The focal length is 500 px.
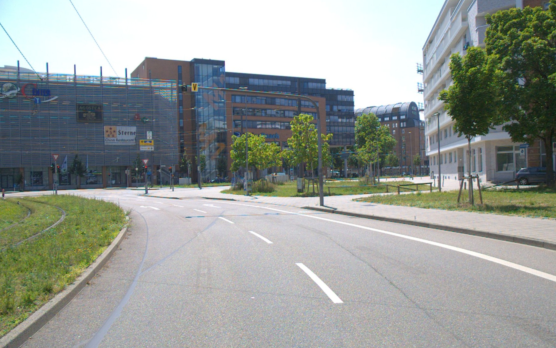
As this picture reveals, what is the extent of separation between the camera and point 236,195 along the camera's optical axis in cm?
4374

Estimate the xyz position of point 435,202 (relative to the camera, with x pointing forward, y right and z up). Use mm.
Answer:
(22892, 7335, -1264)

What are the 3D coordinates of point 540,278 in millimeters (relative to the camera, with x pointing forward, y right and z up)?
(7400, 3955, -1493)

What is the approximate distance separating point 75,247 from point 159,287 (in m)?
4.62

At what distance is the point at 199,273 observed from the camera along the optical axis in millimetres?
8299

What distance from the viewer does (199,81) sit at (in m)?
23.8

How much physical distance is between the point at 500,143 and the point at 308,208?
28.1 metres

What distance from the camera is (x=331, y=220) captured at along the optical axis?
18.7m

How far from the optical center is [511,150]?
45.2m

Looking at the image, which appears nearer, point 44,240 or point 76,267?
point 76,267

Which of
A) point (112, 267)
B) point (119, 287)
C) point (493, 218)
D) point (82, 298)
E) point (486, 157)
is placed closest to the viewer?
point (82, 298)

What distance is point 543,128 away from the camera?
27.6m

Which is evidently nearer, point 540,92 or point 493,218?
point 493,218

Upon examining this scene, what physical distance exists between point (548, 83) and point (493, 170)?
81.9 ft

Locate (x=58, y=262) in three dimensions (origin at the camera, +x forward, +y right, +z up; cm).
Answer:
(875, -384, -146)

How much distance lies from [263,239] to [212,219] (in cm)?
725

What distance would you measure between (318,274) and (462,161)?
56165 millimetres

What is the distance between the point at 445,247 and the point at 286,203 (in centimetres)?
1936

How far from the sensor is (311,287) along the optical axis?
6.98m

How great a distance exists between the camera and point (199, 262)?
370 inches

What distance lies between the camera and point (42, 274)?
24.3 feet

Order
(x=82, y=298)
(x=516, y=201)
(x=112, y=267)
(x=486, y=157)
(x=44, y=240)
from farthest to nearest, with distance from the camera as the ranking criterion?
(x=486, y=157)
(x=516, y=201)
(x=44, y=240)
(x=112, y=267)
(x=82, y=298)

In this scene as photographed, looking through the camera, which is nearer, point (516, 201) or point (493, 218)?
point (493, 218)
